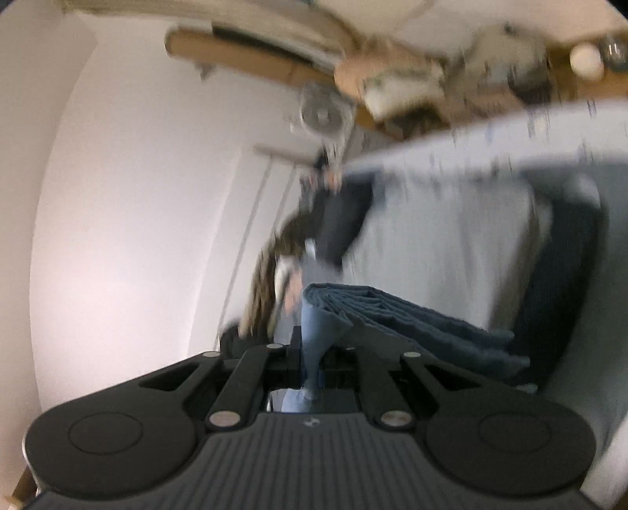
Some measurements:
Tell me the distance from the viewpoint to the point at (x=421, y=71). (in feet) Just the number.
3.0
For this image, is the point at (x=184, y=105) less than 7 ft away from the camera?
yes
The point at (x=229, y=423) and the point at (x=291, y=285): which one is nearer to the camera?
point at (x=229, y=423)
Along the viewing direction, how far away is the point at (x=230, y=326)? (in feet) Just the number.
5.6
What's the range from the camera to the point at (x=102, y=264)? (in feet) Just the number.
5.5
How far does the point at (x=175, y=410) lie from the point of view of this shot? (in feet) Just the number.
0.2
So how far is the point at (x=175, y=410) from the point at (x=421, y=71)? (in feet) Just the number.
4.2
